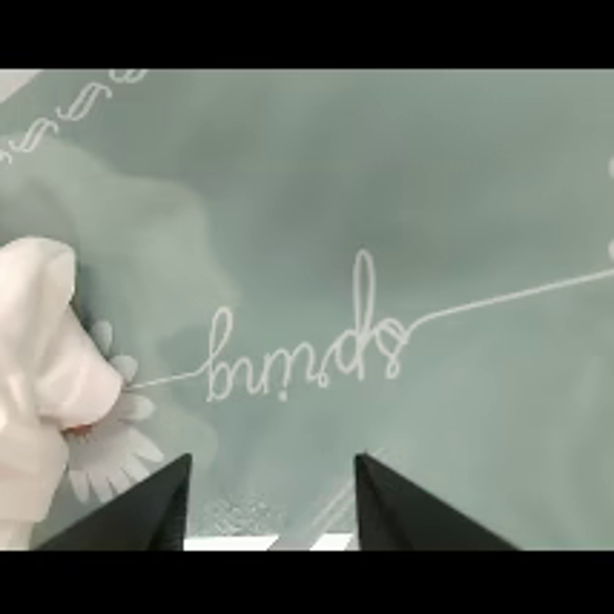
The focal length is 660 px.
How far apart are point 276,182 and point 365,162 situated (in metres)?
0.033

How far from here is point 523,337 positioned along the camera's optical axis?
197 millimetres

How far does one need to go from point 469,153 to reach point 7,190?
0.211 m

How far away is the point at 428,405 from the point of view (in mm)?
219

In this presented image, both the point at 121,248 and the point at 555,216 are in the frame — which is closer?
the point at 555,216

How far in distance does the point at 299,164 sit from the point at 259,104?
0.078 feet

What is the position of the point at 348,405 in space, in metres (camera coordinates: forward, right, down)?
(0.235, 0.015, 0.035)

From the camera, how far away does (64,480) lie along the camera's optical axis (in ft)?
1.114

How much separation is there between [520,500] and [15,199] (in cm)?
24.4

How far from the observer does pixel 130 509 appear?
0.145m

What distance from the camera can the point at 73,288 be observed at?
287 millimetres

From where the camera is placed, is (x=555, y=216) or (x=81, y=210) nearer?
(x=555, y=216)

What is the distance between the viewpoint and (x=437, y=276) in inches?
8.06

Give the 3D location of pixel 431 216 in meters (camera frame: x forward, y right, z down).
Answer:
(0.201, 0.037, -0.027)

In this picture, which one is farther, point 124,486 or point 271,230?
point 124,486

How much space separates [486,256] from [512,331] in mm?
24

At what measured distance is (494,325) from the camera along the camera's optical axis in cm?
20.0

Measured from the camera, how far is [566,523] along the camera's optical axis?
0.206 meters

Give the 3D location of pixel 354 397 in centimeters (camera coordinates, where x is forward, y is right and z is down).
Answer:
(23.3, 1.7, 3.2)

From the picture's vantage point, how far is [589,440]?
196mm

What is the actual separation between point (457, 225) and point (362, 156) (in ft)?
0.118
